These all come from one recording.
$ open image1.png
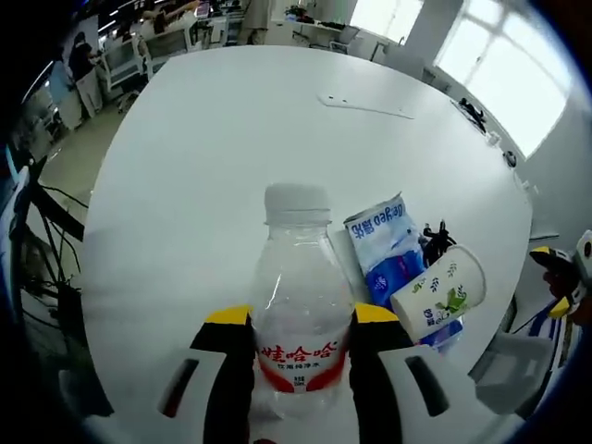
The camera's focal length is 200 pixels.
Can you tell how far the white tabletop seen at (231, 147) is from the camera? approximately 251 mm
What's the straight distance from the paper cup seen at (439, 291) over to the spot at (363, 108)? approximately 416 mm
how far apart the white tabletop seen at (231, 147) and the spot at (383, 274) approximately 250 mm
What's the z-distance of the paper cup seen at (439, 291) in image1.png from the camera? approximately 119 mm
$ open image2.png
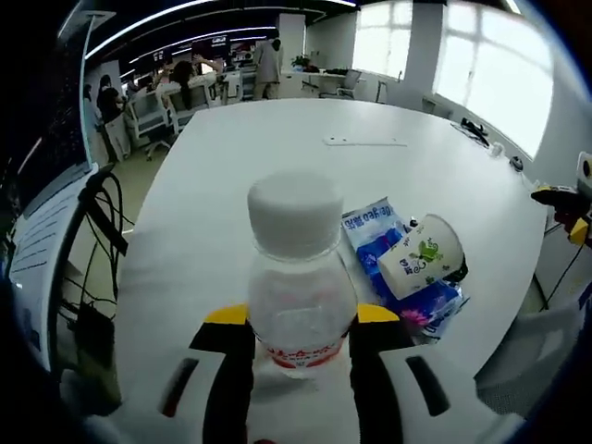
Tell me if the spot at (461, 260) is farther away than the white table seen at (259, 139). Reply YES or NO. NO
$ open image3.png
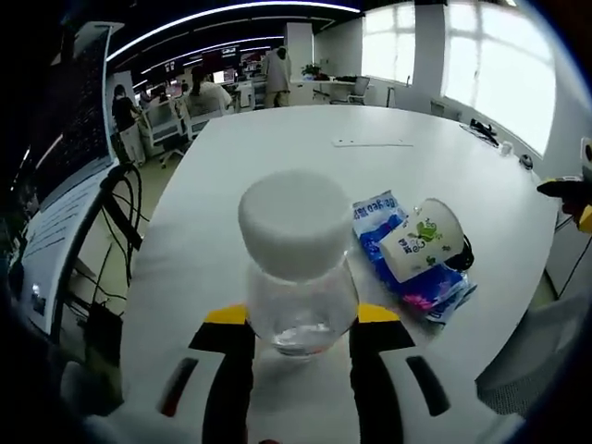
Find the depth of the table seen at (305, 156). approximately 450 mm
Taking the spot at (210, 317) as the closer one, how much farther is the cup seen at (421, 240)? approximately 75 mm
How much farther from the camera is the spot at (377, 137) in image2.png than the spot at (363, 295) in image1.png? 363 mm
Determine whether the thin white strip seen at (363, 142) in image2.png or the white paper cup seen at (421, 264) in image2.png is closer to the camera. the white paper cup
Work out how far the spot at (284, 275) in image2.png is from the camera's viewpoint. approximately 62 mm
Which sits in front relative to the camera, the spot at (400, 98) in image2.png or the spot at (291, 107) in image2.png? the spot at (291, 107) in image2.png
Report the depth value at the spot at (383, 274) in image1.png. approximately 177 mm
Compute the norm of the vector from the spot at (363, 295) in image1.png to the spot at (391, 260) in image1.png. approximately 48 mm
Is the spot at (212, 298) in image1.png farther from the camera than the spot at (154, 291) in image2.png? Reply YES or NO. NO
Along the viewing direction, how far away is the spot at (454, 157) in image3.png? approximately 503 mm
